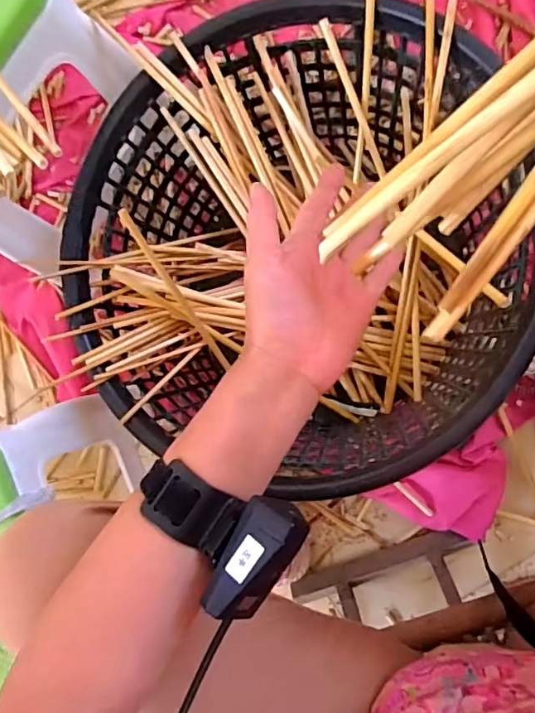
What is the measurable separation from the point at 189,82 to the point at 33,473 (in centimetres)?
43.9

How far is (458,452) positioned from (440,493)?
0.06 metres

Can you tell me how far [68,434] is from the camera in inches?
23.34

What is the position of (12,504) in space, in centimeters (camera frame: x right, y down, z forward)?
(-22.9, 13.5, 47.3)

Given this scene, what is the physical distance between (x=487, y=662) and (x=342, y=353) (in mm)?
272

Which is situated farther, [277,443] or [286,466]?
[286,466]

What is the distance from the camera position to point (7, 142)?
18.73 inches

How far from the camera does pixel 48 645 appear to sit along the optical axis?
27.2 centimetres

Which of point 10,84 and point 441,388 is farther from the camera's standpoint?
point 441,388

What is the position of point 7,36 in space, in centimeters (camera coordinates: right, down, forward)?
(-23.0, -28.2, 48.9)

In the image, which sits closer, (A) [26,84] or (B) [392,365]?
(A) [26,84]

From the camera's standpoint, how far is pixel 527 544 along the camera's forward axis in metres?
0.68

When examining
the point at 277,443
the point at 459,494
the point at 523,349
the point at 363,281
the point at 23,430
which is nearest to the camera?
the point at 277,443

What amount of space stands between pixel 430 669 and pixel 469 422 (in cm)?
21.3

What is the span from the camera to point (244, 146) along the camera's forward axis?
0.61 m

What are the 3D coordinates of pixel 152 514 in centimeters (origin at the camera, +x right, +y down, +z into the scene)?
(-6.4, 8.9, 29.1)

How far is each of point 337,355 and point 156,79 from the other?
0.42 m

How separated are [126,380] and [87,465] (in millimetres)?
275

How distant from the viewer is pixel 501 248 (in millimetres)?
249

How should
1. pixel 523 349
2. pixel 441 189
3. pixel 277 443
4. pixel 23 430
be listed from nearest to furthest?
pixel 441 189 → pixel 277 443 → pixel 523 349 → pixel 23 430

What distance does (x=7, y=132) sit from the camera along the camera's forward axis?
0.48 meters

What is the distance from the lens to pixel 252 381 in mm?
299

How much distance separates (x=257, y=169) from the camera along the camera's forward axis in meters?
0.61
